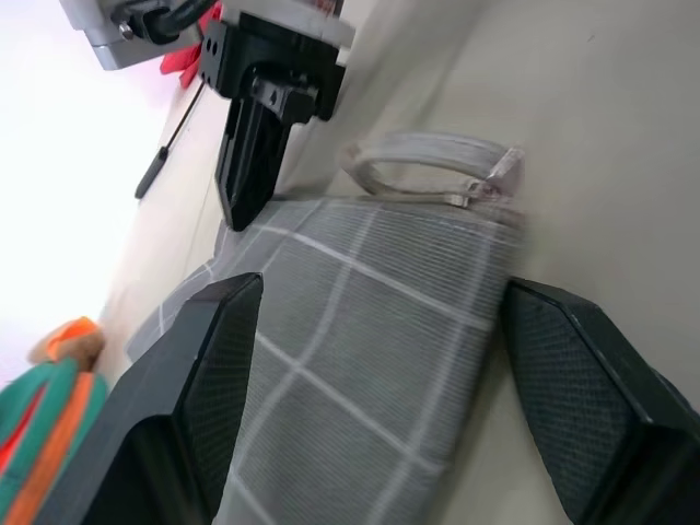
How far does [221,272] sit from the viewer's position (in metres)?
0.204

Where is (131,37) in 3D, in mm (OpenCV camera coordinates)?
(-86, -90, 170)

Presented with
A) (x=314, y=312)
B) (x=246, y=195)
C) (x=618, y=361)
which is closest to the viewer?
(x=618, y=361)

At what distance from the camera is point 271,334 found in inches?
5.35

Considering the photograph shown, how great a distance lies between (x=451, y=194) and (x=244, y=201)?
0.406 ft

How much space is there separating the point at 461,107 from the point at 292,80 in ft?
0.245

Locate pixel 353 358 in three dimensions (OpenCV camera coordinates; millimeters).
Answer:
(2, 25, 113)

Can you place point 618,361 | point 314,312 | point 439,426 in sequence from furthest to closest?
point 314,312
point 439,426
point 618,361

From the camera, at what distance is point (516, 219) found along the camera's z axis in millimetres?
100

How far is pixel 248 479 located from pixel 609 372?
94 millimetres

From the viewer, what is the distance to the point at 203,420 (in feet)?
0.212

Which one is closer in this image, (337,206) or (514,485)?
(514,485)

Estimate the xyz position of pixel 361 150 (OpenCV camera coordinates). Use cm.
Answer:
(0.4, -3.5, 13.5)

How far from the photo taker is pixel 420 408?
0.315ft

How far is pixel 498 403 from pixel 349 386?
3.6cm

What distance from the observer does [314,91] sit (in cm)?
18.2

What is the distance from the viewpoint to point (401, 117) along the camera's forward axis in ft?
0.590

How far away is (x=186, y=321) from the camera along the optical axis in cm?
7.3

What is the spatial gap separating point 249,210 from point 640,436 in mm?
183

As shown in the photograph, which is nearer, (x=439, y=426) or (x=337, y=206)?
(x=439, y=426)

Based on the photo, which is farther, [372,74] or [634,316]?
[372,74]

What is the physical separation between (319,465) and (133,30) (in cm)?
17.4

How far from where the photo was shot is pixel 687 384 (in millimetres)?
70
